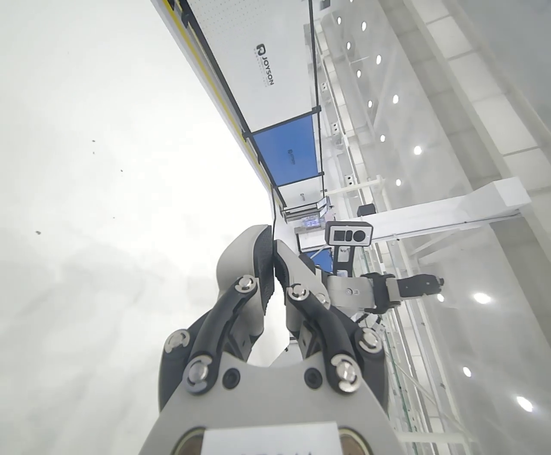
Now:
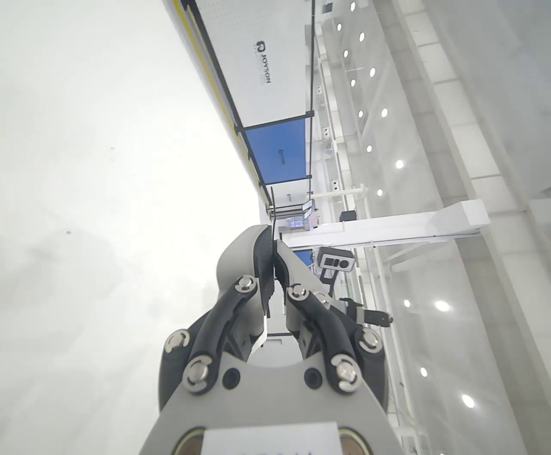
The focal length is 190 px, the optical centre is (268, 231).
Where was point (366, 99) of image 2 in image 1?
[374, 88]
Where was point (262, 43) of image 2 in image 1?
[262, 46]
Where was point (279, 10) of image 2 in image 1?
[276, 10]
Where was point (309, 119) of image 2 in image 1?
[316, 115]
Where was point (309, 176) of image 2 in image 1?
[321, 173]
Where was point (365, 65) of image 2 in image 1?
[370, 54]
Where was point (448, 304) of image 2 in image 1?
[489, 296]
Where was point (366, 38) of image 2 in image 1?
[368, 27]
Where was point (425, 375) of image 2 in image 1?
[469, 374]
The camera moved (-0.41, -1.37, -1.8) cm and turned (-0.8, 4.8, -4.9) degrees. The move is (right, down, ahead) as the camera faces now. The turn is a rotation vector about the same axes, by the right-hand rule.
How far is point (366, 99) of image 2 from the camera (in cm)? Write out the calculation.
Same point in image 1: (374, 88)
Lens distortion: small
With the camera's turn undone = (374, 88) rotated by (0.8, -4.8, 4.9) degrees = (366, 99)
Disparity in x = 366 - 366 = 0 px, too small to triangulate
Depth: about 442.4 cm
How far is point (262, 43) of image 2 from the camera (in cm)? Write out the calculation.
Same point in image 1: (262, 46)
Lens distortion: small
With the camera's turn undone = (262, 46) rotated by (0.8, -4.8, 4.9) degrees = (262, 40)
Disparity in y = 40 - 43 = -3 px, too small to triangulate
Depth: about 138.2 cm
